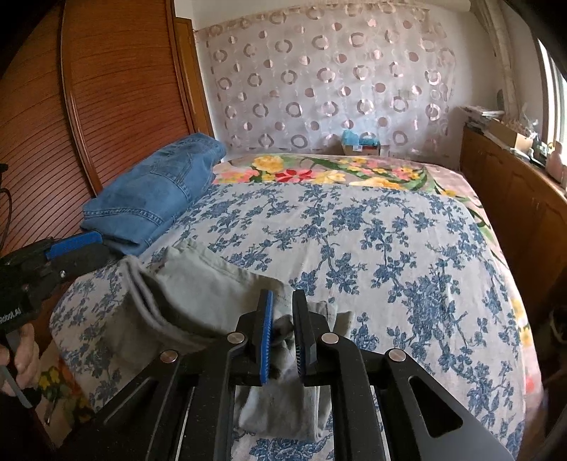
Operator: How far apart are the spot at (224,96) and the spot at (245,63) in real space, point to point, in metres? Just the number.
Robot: 0.398
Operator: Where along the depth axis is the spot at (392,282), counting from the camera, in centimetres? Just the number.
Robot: 21.5
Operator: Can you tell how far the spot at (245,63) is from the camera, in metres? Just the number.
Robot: 1.460
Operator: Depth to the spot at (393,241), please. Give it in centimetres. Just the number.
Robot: 26.6
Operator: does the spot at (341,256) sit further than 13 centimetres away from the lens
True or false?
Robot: true
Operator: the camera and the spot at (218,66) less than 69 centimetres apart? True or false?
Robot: false
